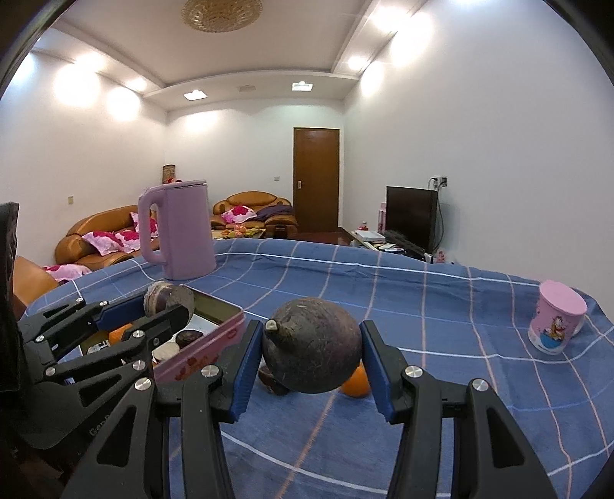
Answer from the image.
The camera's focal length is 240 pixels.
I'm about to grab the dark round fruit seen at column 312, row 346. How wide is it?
0.045 meters
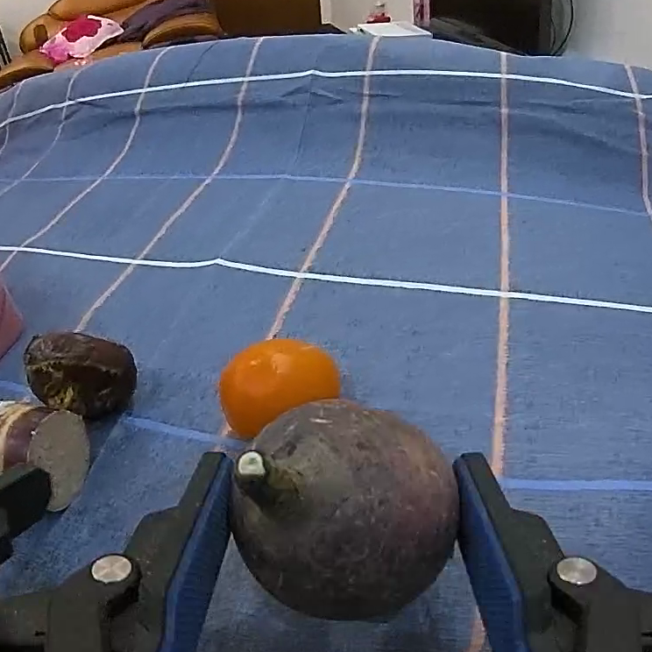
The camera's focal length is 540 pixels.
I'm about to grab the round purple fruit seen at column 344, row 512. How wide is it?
0.045 meters
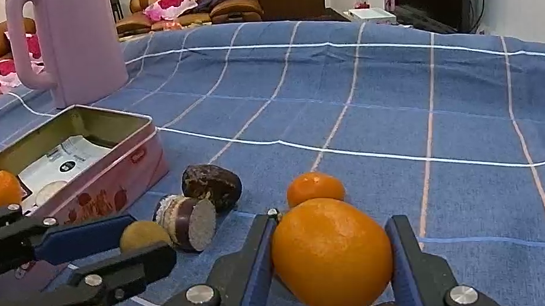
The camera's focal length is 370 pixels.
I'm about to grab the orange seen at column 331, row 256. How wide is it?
0.039 meters
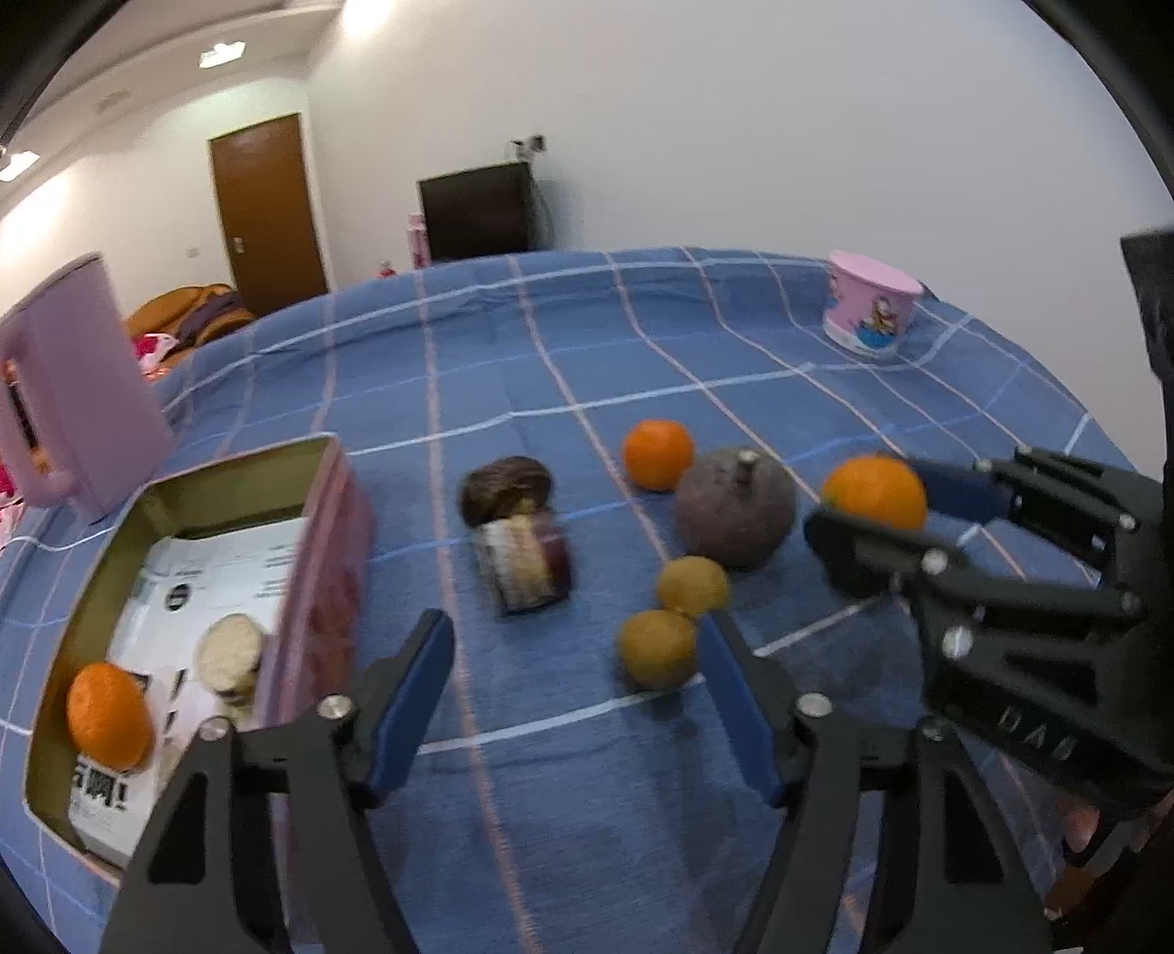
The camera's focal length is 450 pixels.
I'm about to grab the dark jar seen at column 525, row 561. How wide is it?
0.032 meters
